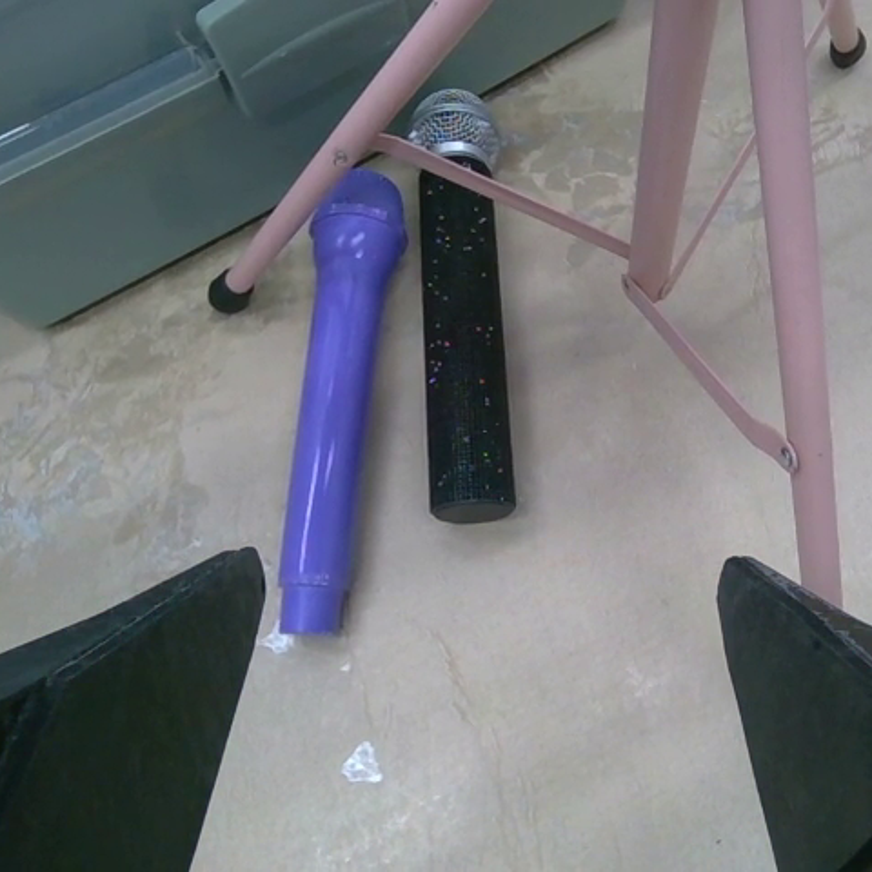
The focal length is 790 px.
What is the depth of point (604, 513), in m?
0.370
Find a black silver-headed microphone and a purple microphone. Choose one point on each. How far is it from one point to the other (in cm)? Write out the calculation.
Black silver-headed microphone: at (471, 485), depth ≈ 34.2 cm
Purple microphone: at (360, 218), depth ≈ 38.7 cm
Offset in the image plane ≈ 14.2 cm
Depth offset = 38.7 - 34.2 = 4.5 cm
Distance = √(offset in the image plane² + depth offset²) = √(14.2² + 4.5²) = 14.9 cm
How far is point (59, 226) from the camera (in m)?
0.366
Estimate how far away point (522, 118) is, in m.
0.463
